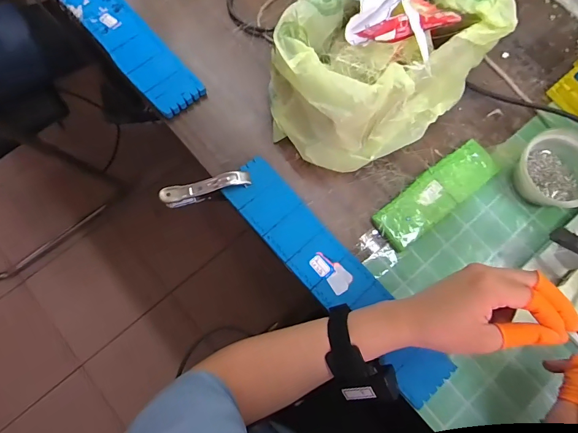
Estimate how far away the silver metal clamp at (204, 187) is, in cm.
48.9
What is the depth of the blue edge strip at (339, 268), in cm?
45.6
